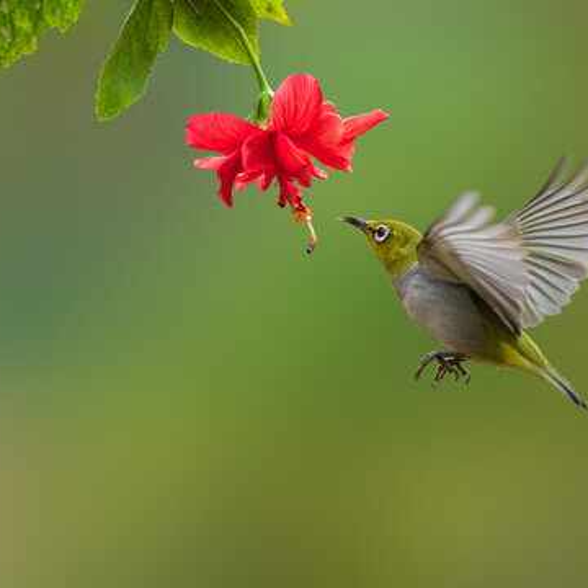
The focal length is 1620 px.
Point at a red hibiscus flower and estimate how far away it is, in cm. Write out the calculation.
Pixel: (281, 142)
Opposite edges: (195, 160), (386, 118)
Span in pixels = sqrt((386 - 195)^2 + (160 - 118)^2) = 196 px
Actual span: about 6.4 cm
Distance = focal length * actual span / span in pixels = 1620 * 6.4 / 196 = 52.9 cm
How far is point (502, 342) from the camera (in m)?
0.677
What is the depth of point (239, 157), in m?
0.531
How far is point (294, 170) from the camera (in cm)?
53.5
